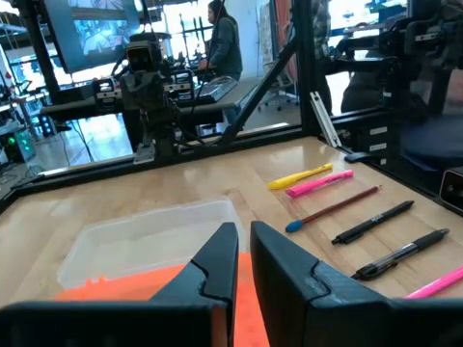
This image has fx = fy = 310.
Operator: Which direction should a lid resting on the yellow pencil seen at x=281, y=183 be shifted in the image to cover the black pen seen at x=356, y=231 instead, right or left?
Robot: right
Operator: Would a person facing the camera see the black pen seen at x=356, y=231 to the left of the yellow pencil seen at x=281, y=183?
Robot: yes
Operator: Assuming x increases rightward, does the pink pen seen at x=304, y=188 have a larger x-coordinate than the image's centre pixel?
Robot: yes
